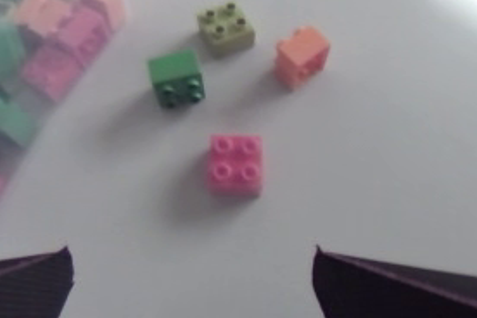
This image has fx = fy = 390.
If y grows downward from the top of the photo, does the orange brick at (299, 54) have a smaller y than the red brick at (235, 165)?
Yes
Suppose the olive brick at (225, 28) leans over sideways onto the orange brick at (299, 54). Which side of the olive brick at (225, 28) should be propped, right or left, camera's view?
Right
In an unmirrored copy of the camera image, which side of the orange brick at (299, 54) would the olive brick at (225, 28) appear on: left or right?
Left
